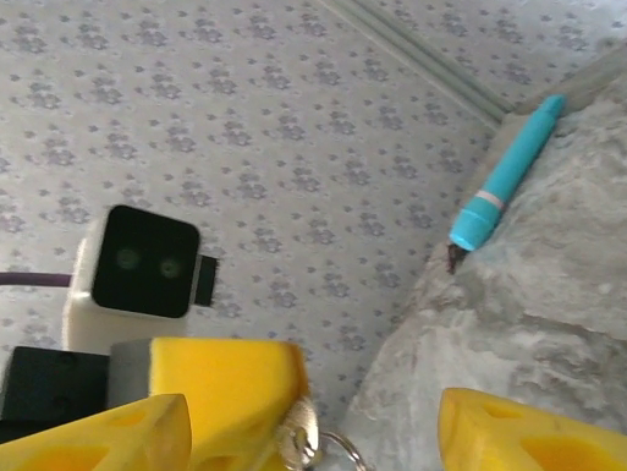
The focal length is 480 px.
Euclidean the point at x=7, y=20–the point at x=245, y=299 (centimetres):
53.9
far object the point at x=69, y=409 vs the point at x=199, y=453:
point at x=69, y=409
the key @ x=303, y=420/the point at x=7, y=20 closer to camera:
key @ x=303, y=420
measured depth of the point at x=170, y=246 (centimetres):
19.5
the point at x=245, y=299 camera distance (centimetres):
71.9
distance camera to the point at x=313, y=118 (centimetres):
77.8
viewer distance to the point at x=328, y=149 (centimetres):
77.8
